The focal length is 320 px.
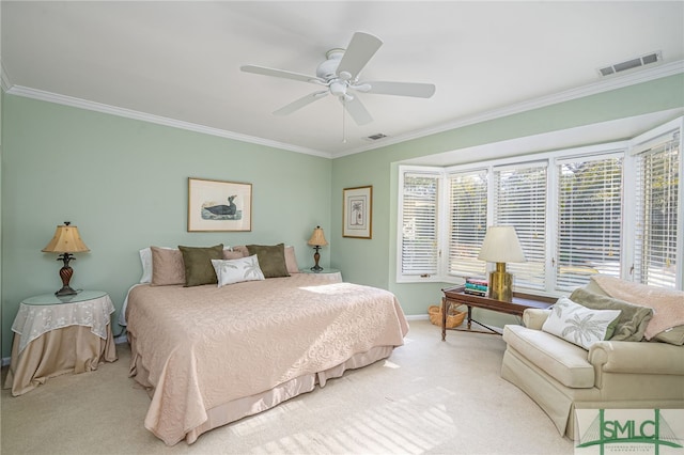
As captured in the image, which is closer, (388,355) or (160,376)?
(160,376)

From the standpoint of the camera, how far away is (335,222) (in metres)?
5.39

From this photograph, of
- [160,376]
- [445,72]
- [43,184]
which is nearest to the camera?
[160,376]

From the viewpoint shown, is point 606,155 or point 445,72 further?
point 606,155

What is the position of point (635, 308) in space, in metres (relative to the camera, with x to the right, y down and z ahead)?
(2.07, 0.57, 2.23)

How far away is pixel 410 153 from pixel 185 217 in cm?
305

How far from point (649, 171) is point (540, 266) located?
4.50ft

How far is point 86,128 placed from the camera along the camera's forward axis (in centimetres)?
328

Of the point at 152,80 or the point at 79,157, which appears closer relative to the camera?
the point at 152,80

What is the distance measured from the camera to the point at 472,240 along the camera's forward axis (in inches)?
170

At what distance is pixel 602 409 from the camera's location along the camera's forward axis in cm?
203

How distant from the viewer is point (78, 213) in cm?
324

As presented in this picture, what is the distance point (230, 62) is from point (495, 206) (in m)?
3.43

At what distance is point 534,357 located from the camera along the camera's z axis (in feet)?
7.72

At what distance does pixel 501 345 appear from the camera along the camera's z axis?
361 centimetres

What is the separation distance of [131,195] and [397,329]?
128 inches

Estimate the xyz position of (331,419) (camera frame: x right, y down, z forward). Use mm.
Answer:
(-71, 1336, 2197)

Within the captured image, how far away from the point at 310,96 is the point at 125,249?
275cm

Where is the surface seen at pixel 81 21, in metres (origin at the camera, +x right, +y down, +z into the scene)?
(-1.64, -1.29, 1.99)

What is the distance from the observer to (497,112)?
3.37 meters

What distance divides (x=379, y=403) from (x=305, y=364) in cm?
64

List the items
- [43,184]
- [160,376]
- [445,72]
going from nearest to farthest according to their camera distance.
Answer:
[160,376] → [445,72] → [43,184]

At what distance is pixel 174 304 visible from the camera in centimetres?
261
